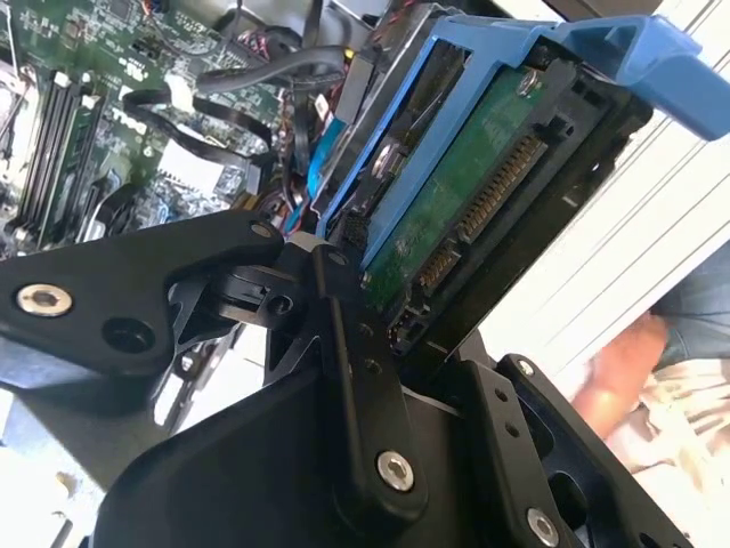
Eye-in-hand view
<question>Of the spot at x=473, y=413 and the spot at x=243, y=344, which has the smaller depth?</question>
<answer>The spot at x=473, y=413 is in front.</answer>
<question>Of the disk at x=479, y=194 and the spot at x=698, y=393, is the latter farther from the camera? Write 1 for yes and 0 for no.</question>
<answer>1</answer>
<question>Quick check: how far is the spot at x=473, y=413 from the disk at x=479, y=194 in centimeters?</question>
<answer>Estimated: 4.5 centimetres.</answer>
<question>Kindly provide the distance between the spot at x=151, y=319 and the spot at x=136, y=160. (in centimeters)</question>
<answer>I'd say 33.8 centimetres.</answer>
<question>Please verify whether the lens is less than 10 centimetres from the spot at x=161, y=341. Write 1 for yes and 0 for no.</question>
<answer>1</answer>
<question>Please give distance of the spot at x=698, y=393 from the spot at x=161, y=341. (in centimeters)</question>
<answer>Best guess: 79.3 centimetres.</answer>
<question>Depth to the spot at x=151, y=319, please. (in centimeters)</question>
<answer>It's roughly 7.1 centimetres from the lens.</answer>
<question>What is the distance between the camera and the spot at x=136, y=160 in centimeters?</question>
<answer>Somewhere near 35.9 centimetres.</answer>
